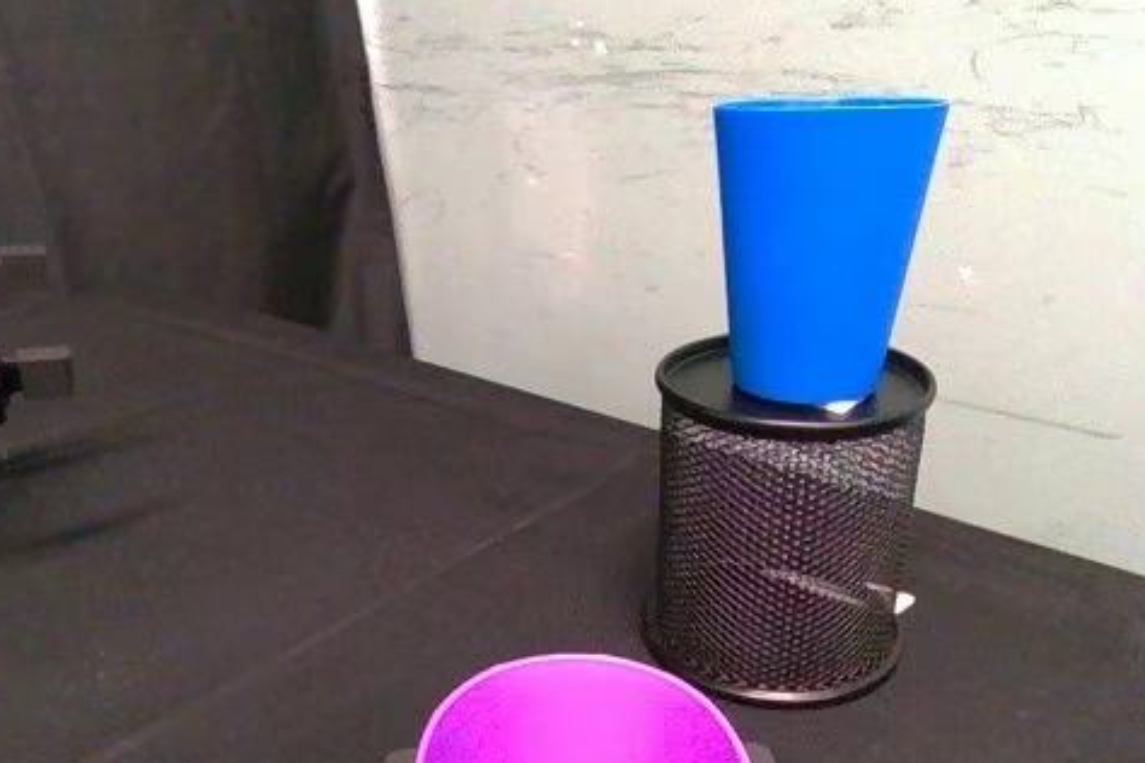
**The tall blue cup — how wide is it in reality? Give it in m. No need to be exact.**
~0.05 m

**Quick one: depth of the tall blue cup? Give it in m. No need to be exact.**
~0.24 m

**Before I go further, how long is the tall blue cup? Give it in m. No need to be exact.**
~0.08 m

